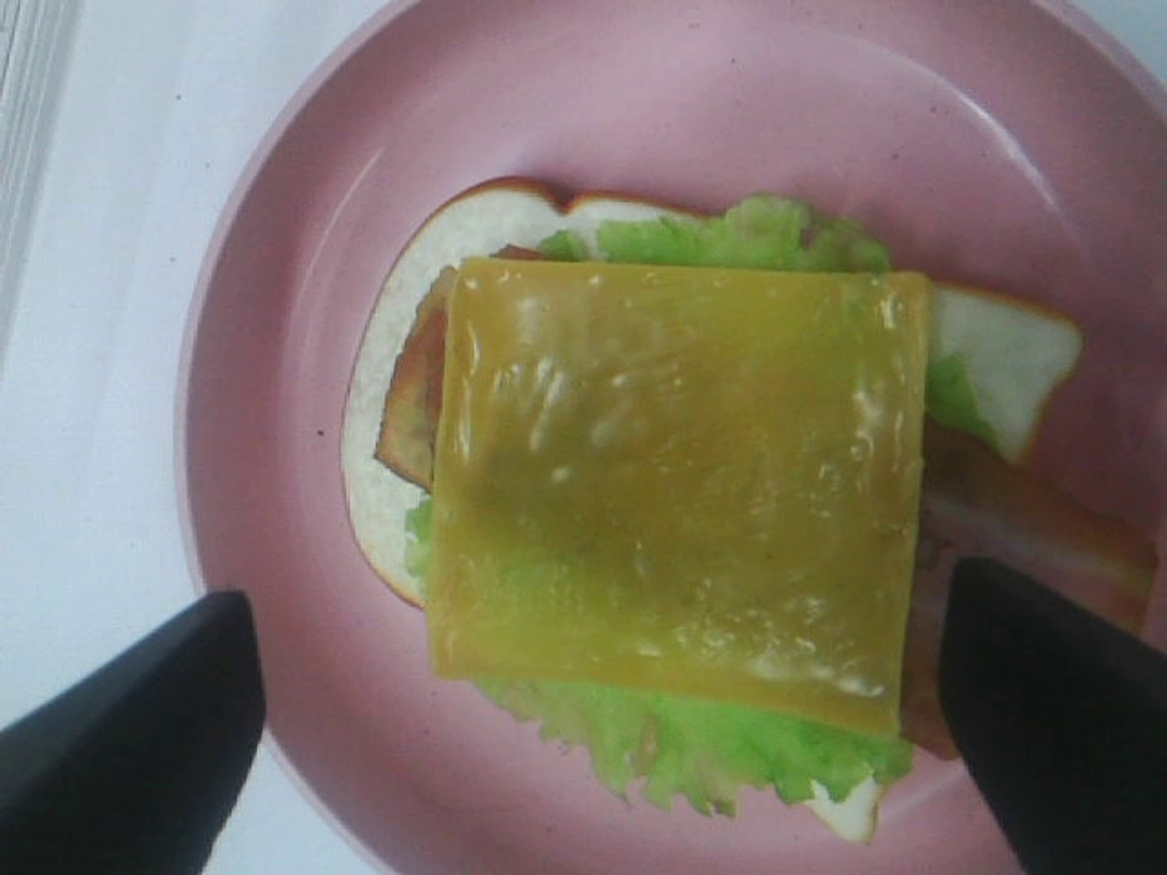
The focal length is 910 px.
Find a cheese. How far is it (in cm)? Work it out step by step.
Location: (679, 463)
Edge pixels: (434, 464), (916, 505)
Size in pixels = sqrt((916 - 434)**2 + (505 - 464)**2) = 484 px
Physical size ~ 8.7 cm
Distance from the camera = focal length * physical size / size in pixels = 910 * 8.7 / 484 = 16.4 cm
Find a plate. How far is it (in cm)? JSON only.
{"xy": [991, 135], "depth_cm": 17.6}
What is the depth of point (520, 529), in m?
0.17
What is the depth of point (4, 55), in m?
0.23
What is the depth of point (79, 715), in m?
0.09
